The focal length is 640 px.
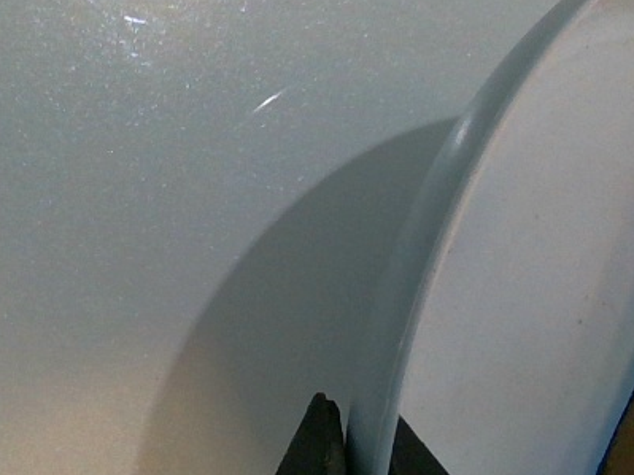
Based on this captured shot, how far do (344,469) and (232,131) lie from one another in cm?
8.3

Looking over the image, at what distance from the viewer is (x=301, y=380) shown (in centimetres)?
14.2

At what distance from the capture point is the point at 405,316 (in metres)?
0.08

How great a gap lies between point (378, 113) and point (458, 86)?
24mm

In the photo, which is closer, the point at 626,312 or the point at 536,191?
the point at 536,191

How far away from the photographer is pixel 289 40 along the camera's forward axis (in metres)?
0.15

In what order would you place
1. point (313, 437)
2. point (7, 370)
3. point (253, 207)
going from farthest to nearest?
point (253, 207), point (7, 370), point (313, 437)

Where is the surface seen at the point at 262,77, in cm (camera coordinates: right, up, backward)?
(-1.2, 3.5, -14.3)

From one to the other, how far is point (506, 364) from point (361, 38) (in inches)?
3.23

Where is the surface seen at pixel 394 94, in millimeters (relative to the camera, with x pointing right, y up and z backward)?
(19, 34, -157)

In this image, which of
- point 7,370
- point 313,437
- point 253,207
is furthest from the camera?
point 253,207

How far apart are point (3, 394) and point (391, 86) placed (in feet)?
0.36

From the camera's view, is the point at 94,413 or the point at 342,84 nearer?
the point at 94,413

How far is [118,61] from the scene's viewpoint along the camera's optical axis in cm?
12.8

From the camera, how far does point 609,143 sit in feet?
0.46

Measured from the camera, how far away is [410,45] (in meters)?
0.16

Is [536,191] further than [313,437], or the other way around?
[536,191]

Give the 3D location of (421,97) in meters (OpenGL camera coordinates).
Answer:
(0.026, 0.034, -0.159)

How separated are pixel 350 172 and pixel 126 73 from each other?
0.05m

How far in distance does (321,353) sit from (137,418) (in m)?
0.04

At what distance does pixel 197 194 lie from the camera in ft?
0.45

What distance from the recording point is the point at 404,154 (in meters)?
0.15

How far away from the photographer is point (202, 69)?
5.36 inches
